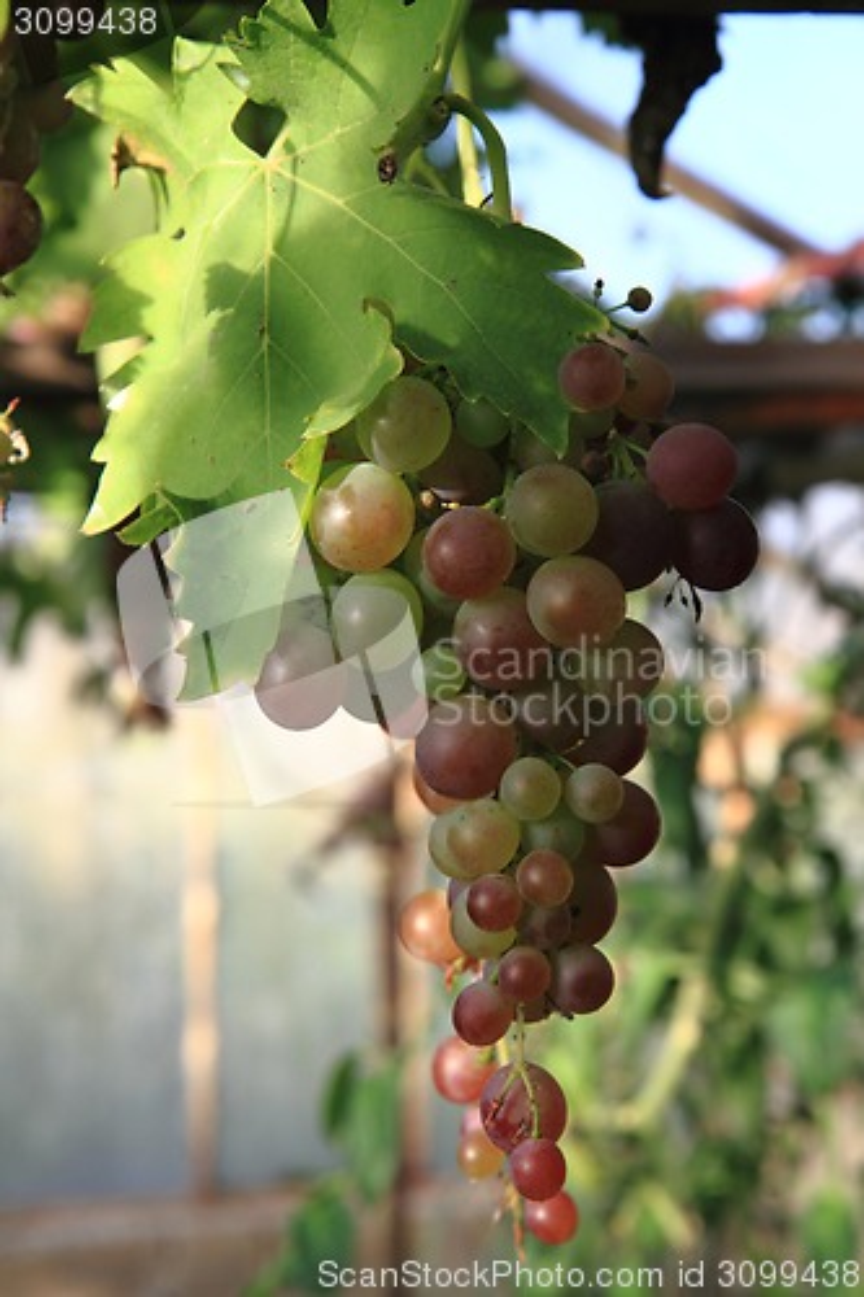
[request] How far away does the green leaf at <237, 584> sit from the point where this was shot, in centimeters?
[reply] approx. 56.4 centimeters
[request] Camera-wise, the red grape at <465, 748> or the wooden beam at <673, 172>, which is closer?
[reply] the red grape
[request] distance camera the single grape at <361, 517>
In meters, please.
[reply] approx. 0.549 meters
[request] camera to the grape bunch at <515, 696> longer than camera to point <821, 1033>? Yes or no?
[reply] no
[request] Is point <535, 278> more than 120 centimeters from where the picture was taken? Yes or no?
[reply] no
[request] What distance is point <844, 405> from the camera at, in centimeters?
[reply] approx. 167.3 centimeters
